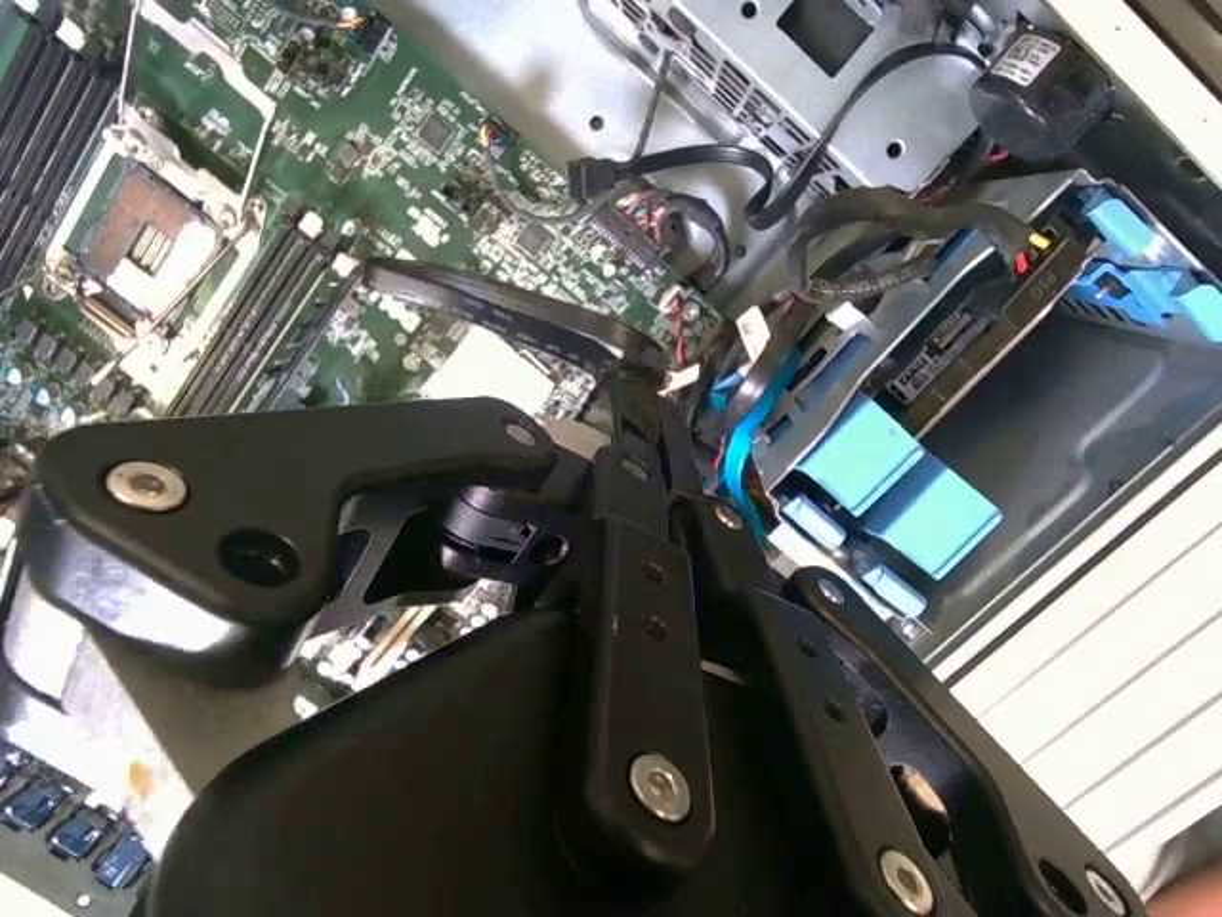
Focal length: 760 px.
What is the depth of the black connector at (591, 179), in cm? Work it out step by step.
True size ≈ 2.0 cm
Edge pixels: (568, 179), (619, 179)
Apparent size = 619 - 568 = 51 px
Distance = focal length · true size / apparent size = 760 · 2.0 / 51 = 29.8 cm
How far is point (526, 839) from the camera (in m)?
0.062
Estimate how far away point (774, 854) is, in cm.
7.0
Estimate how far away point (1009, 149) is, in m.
0.215
